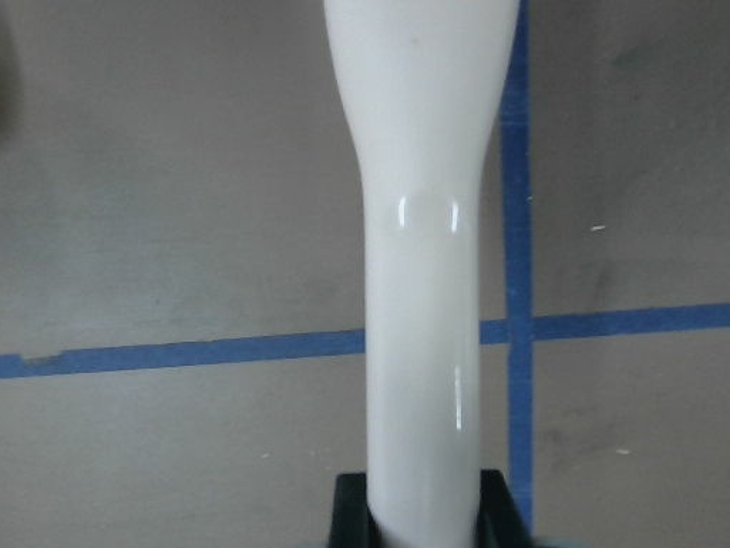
pixel [80, 67] z distance from camera	21.2 centimeters
lens-to-pixel [602, 205] distance	22.9 centimeters
viewer distance to pixel [595, 214]	23.0 centimeters
